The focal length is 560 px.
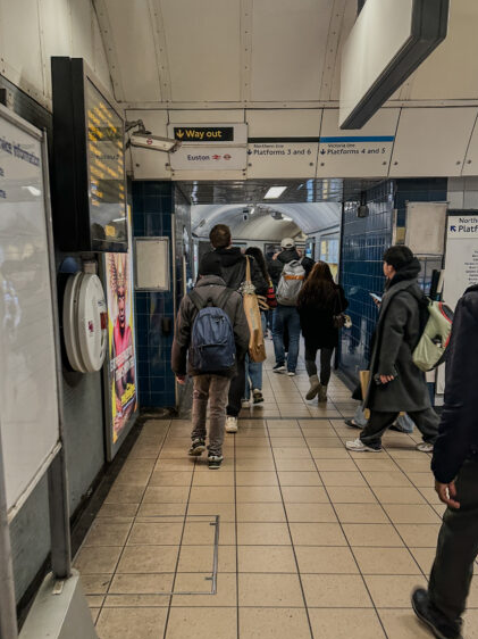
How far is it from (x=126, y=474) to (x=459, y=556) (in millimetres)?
2610

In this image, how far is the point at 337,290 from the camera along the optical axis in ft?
20.0

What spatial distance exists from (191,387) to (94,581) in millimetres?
4482

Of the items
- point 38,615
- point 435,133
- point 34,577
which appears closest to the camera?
point 38,615

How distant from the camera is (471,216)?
543cm

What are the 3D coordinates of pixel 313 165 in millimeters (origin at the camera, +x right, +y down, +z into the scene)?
(673, -1370, 5191)

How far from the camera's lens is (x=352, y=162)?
520 cm

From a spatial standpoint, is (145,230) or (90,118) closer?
(90,118)

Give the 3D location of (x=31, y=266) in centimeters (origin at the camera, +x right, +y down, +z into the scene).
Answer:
(-60, -15, 163)

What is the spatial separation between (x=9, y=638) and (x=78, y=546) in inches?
69.4

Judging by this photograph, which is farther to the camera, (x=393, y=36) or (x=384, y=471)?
(x=384, y=471)

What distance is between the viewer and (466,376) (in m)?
1.98

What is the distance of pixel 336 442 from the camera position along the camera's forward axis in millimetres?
4937

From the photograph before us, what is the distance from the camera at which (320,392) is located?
627 centimetres

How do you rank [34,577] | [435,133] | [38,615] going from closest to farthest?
1. [38,615]
2. [34,577]
3. [435,133]

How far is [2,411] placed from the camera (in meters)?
1.38

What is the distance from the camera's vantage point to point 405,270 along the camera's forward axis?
170 inches

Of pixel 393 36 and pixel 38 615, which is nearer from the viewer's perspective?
pixel 38 615

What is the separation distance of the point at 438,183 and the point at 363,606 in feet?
13.6

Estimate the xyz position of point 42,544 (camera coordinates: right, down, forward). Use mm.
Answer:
(-967, 1104, 2640)

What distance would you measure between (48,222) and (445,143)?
14.1ft

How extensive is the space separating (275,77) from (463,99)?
1.62 meters

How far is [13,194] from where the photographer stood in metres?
1.51
